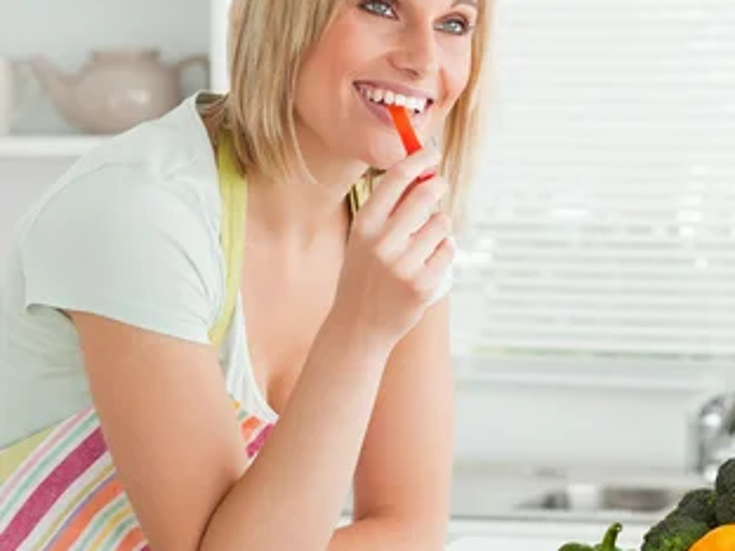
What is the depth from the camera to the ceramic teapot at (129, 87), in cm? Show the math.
Opposite edges: (35, 79), (208, 61)
Physical span across the line of sight ≈ 22.3 cm
Span in pixels = √((208 − 35)² + (79 − 61)²) = 174 px
Focal length ≈ 3530 px
Depth = focal length × physical span ÷ span in pixels = 3530 × 22.3 ÷ 174 = 452.4 cm
